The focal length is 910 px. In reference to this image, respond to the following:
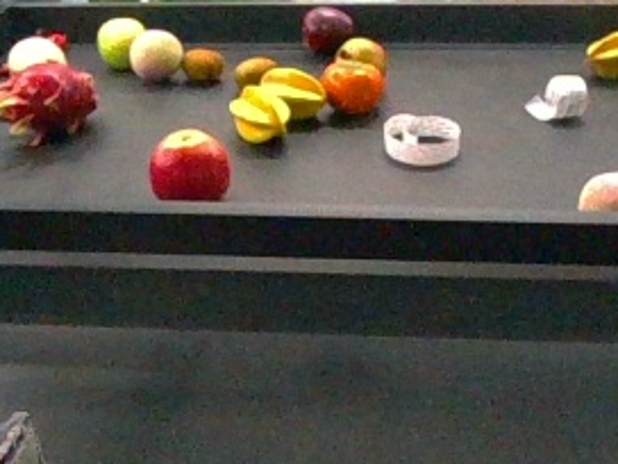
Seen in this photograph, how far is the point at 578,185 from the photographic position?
42.61 inches

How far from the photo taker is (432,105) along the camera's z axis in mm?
1292

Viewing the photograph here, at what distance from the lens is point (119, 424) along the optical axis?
2.468 feet

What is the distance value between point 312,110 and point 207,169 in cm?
26.6

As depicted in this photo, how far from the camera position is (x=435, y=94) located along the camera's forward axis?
4.374ft

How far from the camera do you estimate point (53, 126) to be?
1.185m

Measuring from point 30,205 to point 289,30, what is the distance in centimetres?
71.9

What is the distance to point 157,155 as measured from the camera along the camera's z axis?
1035 millimetres

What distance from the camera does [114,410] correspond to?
76.6 centimetres

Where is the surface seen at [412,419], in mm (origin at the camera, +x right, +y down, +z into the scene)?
(85, 155, 746)

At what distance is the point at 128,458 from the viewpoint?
719 millimetres

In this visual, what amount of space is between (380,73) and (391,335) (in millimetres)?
539

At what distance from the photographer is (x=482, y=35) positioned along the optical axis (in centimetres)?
150.9

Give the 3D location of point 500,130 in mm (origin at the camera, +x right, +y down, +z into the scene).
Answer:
(259, -136, 1219)

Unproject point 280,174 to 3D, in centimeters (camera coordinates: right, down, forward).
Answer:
(-3.5, -7.2, 112.5)

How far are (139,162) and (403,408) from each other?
0.550 metres
